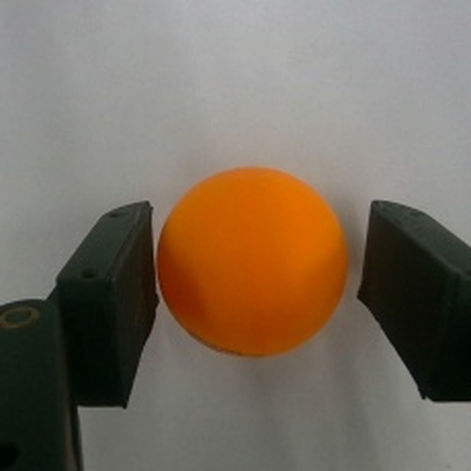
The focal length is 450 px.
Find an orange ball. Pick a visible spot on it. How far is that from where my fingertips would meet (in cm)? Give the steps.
Where the fingertips would meet: at (263, 271), depth ~ 11.2 cm
Orange ball: at (252, 250), depth ~ 8.2 cm
Ahead = object depth - fingertip depth = 8.2 - 11.2 = -3.0 cm
Right of the fingertips ~ -0.4 cm
Down from the fingertips ~ -0.6 cm
Straight-line distance = sqrt(ahead**2 + right**2 + down**2) = sqrt((-3.0)**2 + (-0.4)**2 + (-0.6)**2) = 3.1 cm
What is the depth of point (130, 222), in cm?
9.0
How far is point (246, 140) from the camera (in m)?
0.117
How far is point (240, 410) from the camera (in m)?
0.117
